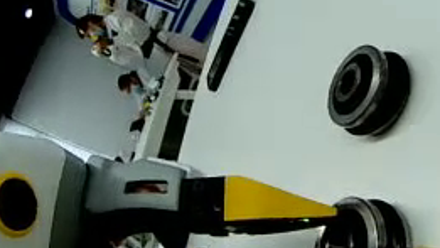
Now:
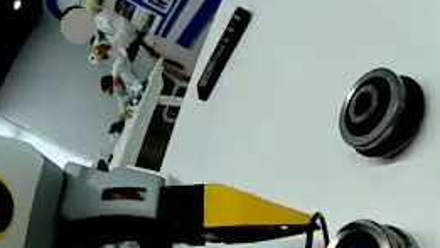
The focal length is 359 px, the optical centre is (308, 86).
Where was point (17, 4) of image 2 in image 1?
[29, 12]
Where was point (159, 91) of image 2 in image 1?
[176, 86]
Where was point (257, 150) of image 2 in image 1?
[260, 136]
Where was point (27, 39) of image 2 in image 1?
[42, 46]
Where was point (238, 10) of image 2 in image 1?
[242, 0]
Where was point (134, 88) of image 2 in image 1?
[151, 85]
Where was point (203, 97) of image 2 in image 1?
[212, 87]
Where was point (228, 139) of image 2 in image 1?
[235, 127]
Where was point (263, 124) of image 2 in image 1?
[266, 109]
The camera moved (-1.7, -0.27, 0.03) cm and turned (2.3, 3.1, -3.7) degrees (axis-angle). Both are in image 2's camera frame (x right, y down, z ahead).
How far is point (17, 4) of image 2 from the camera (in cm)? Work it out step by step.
Same point in image 1: (29, 12)
Lens distortion: too large to triangulate
Depth ≈ 281.4 cm
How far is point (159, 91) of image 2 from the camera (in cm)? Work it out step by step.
Same point in image 1: (176, 86)
Lens distortion: too large to triangulate
Depth ≈ 191.4 cm
